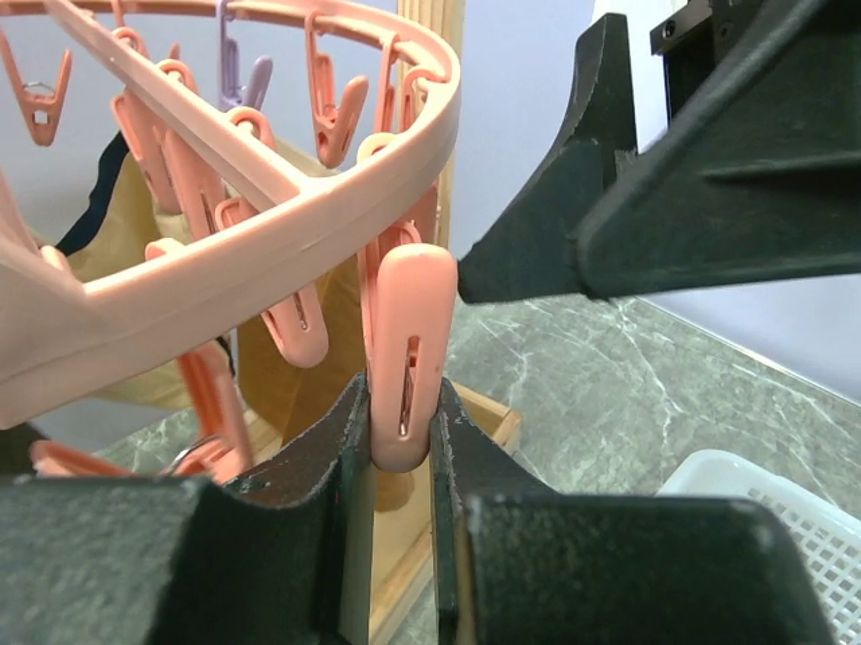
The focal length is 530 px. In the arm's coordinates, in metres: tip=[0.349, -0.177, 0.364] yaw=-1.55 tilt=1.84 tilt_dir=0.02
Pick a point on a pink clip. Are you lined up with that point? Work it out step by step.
Pink clip: at (293, 321)
Going straight down, the gripper lands at: (407, 388)
Offset right in the picture: about -0.028 m
Offset up in the picture: about -0.006 m, after correcting for the viewing angle (in raw pixels, the point is above the landing spot)
Picture right, in the arm's axes = (cos(yaw), sin(yaw)) = (cos(-1.55), sin(-1.55)) = (0.021, -1.000)
Picture up, in the arm's axes = (-sin(yaw), cos(yaw)) = (1.000, 0.021)
Move = offset right * picture right + offset up * picture up = -0.028 * (0.021, -1.000) + (-0.006) * (1.000, 0.021) = (-0.007, 0.028) m
Goal = tip + move = (0.349, -0.177) + (-0.007, 0.028) = (0.342, -0.149) m
Length of the move = sqrt((-0.007)^2 + 0.028^2) = 0.029 m
Lined up (within 0.02 m)? 0.029 >= 0.02, so no
